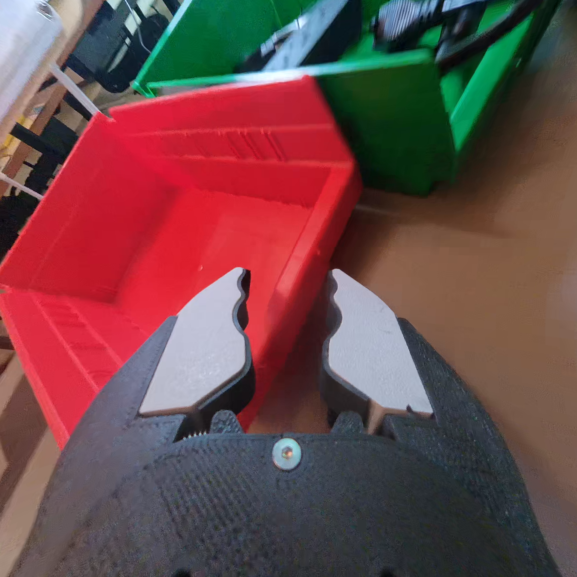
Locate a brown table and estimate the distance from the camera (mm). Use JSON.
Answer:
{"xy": [468, 281], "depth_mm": 152}

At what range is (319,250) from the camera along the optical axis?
150mm

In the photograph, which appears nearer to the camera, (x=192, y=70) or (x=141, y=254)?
(x=192, y=70)

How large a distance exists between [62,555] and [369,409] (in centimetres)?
6.3

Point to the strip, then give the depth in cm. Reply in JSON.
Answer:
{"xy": [299, 40], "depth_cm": 22.6}

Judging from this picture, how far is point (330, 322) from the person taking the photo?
106mm

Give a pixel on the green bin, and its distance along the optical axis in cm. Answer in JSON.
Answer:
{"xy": [390, 125], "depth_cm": 13.0}

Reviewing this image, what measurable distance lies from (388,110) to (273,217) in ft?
0.437

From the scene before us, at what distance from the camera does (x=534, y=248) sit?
14.2cm

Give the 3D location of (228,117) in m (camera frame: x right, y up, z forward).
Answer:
(-0.042, 0.119, 0.168)

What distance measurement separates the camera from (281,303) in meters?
0.143

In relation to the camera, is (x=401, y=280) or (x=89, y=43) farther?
(x=89, y=43)

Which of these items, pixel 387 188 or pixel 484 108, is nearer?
pixel 484 108

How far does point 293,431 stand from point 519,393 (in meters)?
0.133

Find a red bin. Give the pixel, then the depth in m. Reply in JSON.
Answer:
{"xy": [93, 203], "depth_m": 0.280}

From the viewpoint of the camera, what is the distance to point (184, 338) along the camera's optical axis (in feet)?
0.270

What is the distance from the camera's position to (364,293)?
0.347ft

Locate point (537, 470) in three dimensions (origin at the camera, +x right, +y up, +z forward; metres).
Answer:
(0.119, -0.087, 0.115)

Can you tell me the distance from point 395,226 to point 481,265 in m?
0.060

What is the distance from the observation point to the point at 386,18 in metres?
0.212

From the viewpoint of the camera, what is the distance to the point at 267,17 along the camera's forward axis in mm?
293
